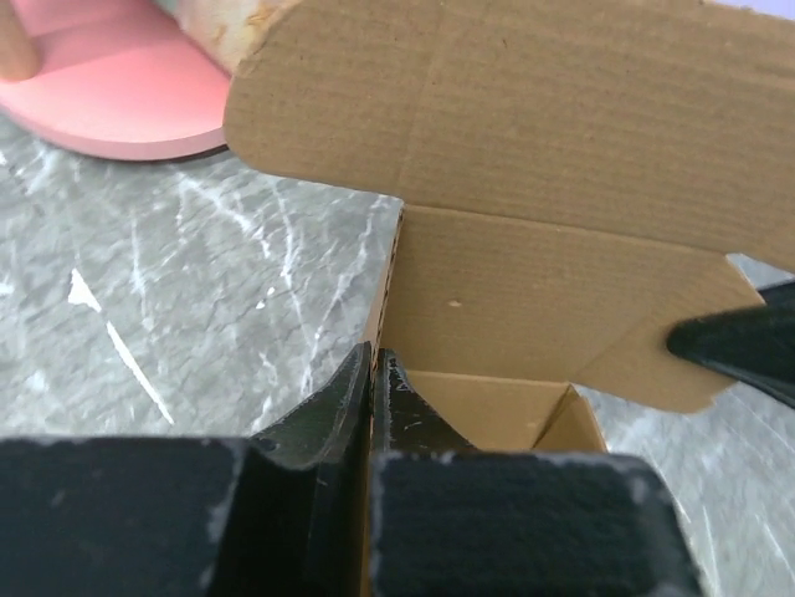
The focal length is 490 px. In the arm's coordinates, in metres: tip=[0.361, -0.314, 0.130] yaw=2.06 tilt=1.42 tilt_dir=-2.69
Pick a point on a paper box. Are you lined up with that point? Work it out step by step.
Paper box: pixel (580, 152)
Spot straight below the gripper: (331, 447)
Offset right in the image: about 0.034 m
Offset up in the image: about 0.027 m
Image right, in the arm's axes = (cos(yaw), sin(yaw)) = (cos(2.06), sin(2.06)) = (-0.470, 0.883)
Image up, in the arm's axes = (-sin(yaw), cos(yaw)) = (-0.883, -0.470)
Move = offset right * image right + offset up * image up = 0.034 * (-0.470, 0.883) + 0.027 * (-0.883, -0.470) = (-0.040, 0.017) m
New position = tip + move = (0.361, -0.314) + (-0.040, 0.017) = (0.321, -0.297) m
Length of the move = sqrt((-0.040)^2 + 0.017^2) = 0.043 m
Lined up (within 0.02 m)? 0.043 >= 0.02, so no
